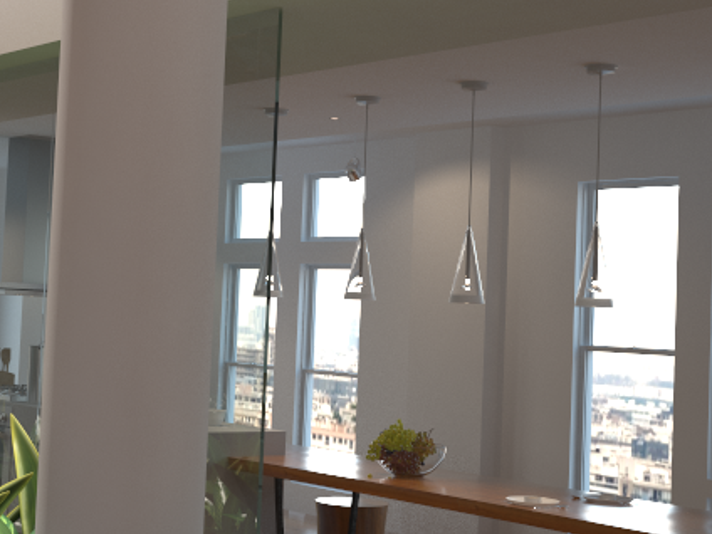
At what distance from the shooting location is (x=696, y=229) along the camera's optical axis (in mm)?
8500

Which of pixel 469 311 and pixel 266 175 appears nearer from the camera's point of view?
pixel 266 175

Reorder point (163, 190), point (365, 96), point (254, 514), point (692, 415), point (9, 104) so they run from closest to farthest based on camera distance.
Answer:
point (163, 190)
point (254, 514)
point (9, 104)
point (365, 96)
point (692, 415)

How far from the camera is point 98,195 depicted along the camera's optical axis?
2.76 metres

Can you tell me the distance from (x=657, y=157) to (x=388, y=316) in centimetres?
245

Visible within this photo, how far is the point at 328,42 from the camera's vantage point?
443 centimetres

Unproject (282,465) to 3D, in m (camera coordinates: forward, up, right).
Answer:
(7.38, -0.98, -0.36)

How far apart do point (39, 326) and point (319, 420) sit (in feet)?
20.7

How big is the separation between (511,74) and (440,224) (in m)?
3.44

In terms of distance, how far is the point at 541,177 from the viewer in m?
9.39

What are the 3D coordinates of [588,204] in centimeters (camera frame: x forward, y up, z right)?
(921, 39, 141)

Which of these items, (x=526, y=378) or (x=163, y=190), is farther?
(x=526, y=378)

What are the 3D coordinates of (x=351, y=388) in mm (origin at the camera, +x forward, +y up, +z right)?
(10762, -872, -35)

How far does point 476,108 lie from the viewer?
7.53 metres

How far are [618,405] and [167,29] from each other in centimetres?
658

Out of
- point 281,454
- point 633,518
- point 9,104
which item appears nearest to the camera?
point 9,104

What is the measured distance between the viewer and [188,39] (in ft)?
9.20

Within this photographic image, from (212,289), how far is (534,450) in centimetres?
666

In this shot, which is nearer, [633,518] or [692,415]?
[633,518]

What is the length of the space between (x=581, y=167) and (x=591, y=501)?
3.07 metres

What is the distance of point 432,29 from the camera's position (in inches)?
165

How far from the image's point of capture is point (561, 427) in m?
9.17

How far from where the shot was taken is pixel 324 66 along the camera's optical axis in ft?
15.9
